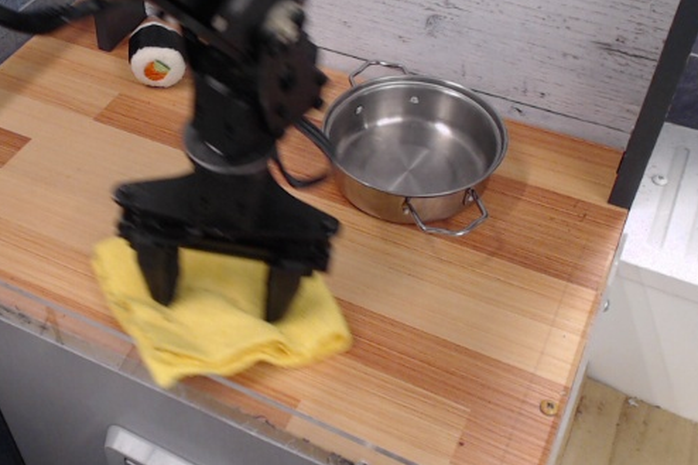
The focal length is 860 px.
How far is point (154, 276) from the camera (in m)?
0.407
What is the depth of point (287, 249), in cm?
39.0
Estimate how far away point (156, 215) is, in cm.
39.4
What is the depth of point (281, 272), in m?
0.390
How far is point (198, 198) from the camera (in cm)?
36.8
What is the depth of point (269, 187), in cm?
39.7
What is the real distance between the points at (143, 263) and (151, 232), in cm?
1.8
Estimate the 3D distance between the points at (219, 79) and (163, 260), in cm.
10.8
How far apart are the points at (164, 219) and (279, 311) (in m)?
0.071
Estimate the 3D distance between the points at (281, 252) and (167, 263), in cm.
5.4
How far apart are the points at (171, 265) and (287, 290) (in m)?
0.060
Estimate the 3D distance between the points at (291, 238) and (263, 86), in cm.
10.2
